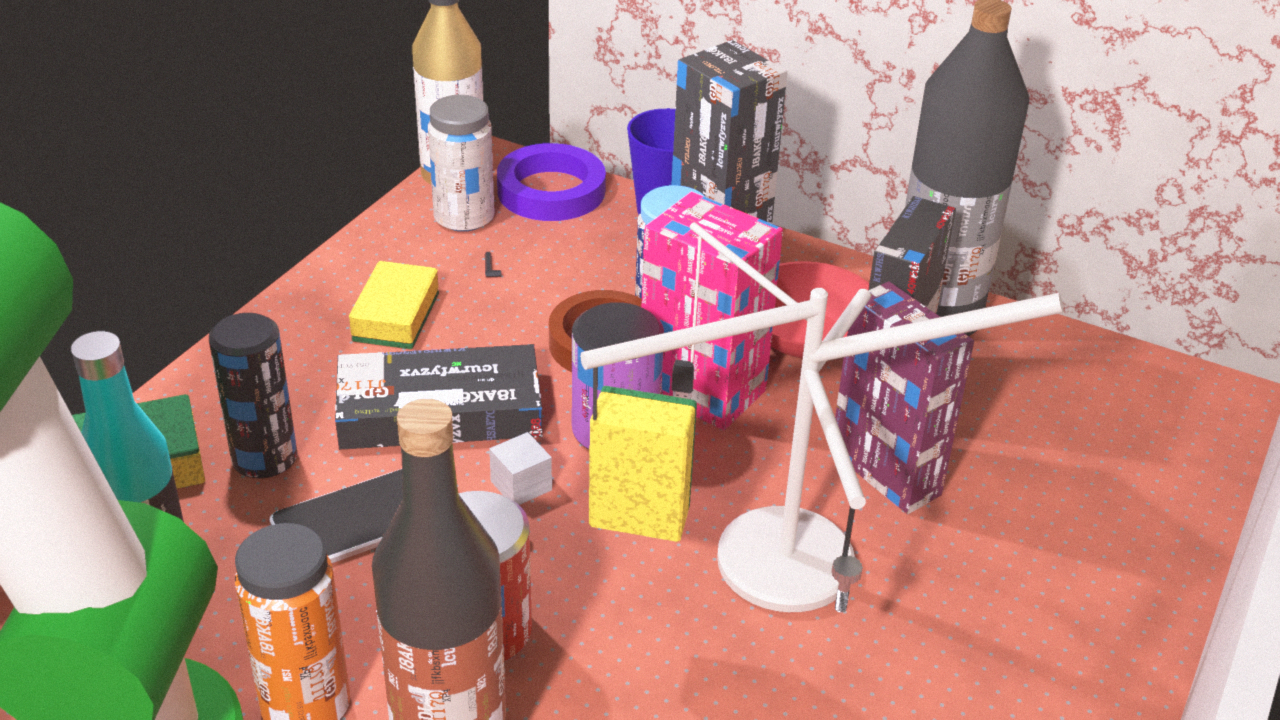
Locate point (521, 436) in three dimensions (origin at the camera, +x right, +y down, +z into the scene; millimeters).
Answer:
(-95, 62, 1227)

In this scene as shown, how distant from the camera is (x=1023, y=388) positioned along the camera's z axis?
1.350 metres

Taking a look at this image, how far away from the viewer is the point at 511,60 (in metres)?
3.481

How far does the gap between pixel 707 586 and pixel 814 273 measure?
385 mm

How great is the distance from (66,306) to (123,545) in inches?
5.72

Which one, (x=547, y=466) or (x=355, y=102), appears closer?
(x=547, y=466)

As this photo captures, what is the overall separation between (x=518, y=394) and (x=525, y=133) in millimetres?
2029

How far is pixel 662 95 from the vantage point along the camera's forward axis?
176.0 cm

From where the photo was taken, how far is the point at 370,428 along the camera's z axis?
125.0 centimetres

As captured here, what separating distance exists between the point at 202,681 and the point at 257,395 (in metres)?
0.240

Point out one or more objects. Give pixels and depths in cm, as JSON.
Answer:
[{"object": "plug", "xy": [682, 379], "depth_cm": 116.0}, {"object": "bolt", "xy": [846, 576], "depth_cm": 96.1}]

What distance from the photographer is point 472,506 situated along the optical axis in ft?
3.469

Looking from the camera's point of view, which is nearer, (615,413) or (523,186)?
(615,413)

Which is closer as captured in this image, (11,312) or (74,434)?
(11,312)

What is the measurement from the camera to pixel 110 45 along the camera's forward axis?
137.03 inches

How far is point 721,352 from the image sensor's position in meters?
1.247

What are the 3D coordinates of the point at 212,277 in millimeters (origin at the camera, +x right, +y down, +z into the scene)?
(-783, -151, 2795)

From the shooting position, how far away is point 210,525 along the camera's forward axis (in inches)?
46.81
